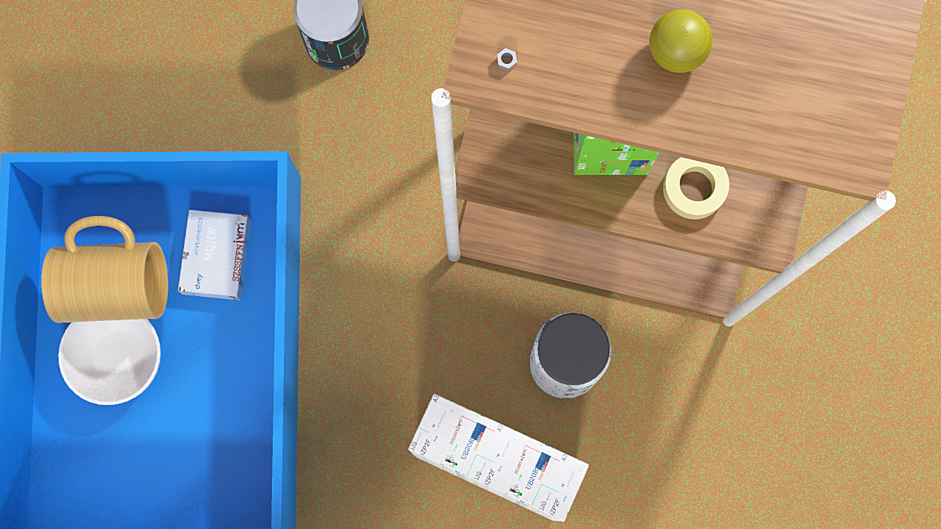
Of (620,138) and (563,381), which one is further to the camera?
(563,381)

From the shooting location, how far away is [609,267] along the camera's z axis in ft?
5.231

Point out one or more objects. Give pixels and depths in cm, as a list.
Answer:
- mug (104, 278): 147.5 cm
- bowl (109, 359): 158.2 cm

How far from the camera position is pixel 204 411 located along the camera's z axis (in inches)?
62.06

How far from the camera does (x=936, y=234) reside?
1610 millimetres

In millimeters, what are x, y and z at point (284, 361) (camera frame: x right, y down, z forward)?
(-191, 99, 1470)

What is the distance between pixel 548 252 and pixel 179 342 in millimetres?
420

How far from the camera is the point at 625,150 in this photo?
1.214m

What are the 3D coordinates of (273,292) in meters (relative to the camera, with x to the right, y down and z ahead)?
(-0.220, 0.031, 1.599)

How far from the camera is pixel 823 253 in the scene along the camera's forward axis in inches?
45.34

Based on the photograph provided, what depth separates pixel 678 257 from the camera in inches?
62.83

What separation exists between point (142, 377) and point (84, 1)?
0.446 m

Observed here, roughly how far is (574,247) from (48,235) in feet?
1.930

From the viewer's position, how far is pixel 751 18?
3.301ft

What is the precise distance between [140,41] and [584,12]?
0.796 m

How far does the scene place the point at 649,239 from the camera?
4.231ft
